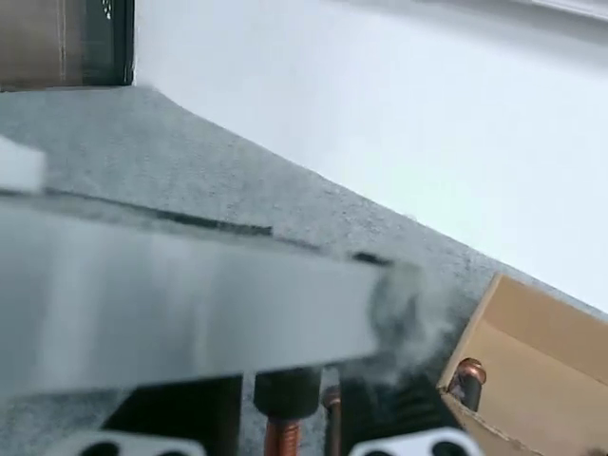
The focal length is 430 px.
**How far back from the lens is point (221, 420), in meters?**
around 0.083 meters

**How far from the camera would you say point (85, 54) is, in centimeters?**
around 69.6 centimeters

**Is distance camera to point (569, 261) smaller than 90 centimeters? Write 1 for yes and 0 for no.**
1

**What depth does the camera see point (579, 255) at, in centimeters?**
around 42.6 centimeters

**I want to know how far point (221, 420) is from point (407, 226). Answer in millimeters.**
around 433 millimeters

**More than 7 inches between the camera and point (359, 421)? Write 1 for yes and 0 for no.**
0

